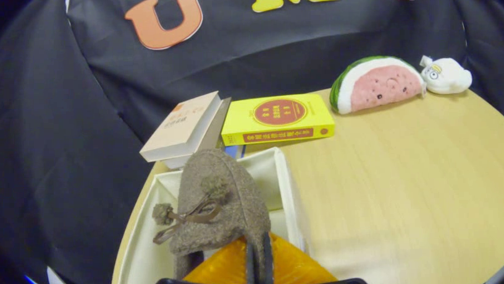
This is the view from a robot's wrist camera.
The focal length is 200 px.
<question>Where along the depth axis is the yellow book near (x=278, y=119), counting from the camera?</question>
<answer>18.4 inches</answer>
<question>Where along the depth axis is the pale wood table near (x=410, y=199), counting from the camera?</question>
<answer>9.9 inches</answer>
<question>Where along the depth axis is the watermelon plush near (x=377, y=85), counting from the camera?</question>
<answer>16.9 inches</answer>
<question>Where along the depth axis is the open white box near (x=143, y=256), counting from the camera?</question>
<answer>6.8 inches</answer>
